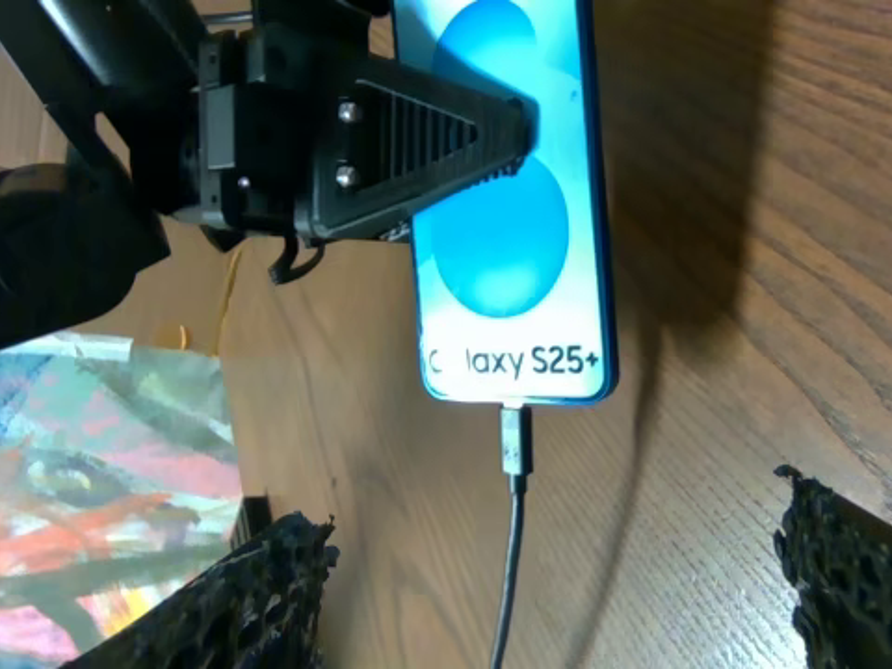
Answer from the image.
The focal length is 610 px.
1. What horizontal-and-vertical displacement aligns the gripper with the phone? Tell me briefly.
I'd say 0.2 inches left and 0.7 inches up.
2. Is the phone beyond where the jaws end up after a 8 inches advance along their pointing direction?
nope
